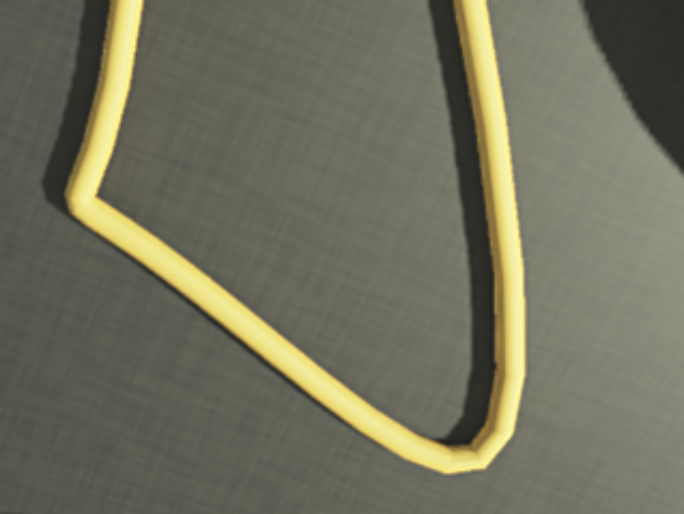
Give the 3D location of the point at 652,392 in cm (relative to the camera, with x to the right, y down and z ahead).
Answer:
(5.9, 2.6, 21.4)

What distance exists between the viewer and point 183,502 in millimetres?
206

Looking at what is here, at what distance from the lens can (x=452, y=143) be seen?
7.53 inches

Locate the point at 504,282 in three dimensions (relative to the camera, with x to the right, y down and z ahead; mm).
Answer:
(29, 5, 196)

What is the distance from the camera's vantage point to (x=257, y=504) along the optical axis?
0.209 meters

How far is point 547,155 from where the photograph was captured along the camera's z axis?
19.5 centimetres

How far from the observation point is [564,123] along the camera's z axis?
0.193m

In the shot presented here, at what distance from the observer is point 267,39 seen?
0.180 m

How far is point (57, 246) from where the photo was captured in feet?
0.610

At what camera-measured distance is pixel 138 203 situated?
0.186 metres

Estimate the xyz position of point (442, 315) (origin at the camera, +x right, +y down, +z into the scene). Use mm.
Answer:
(18, 11, 202)

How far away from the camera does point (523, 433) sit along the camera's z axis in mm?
212
